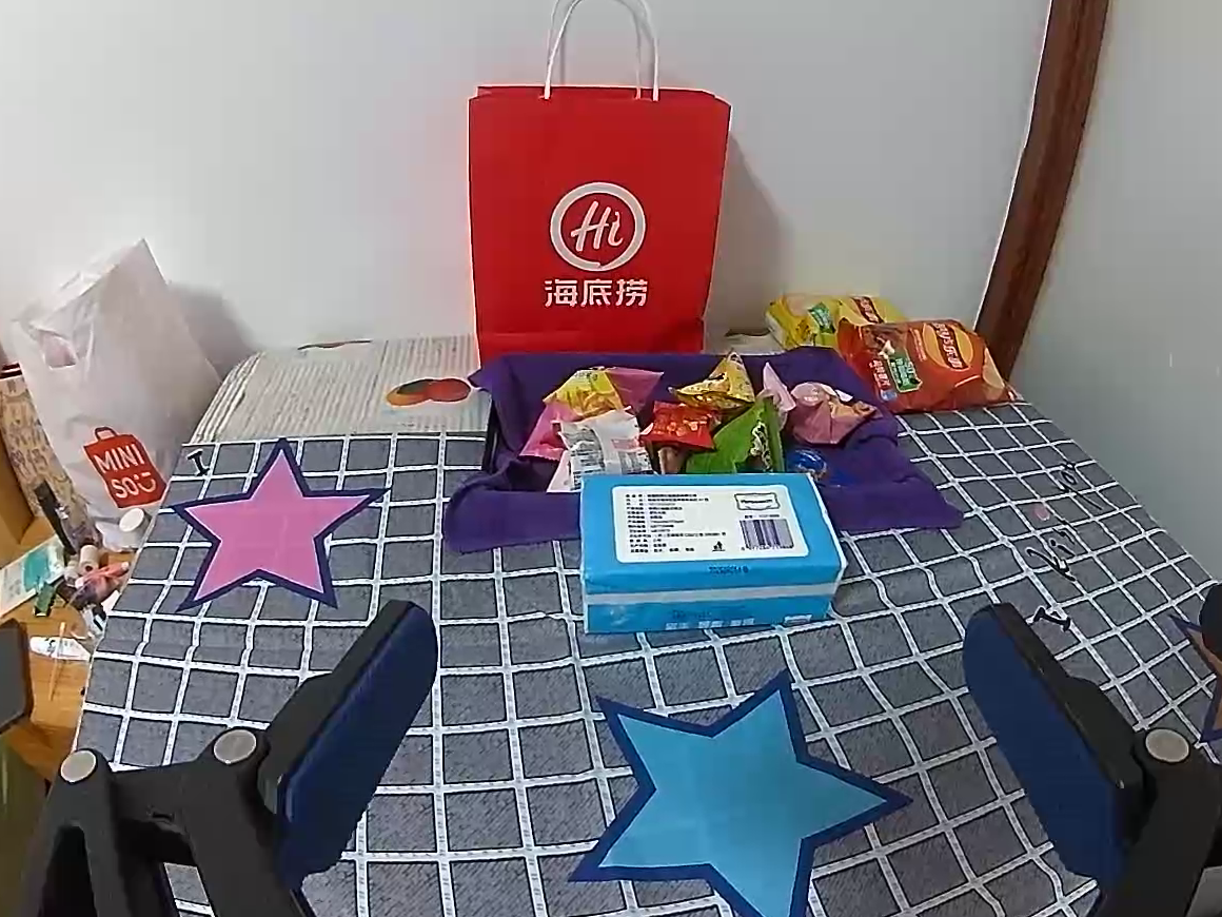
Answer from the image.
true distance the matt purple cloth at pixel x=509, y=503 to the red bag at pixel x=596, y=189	281 mm.
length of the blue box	156 mm.
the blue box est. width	98 mm.
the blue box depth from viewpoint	372 mm.
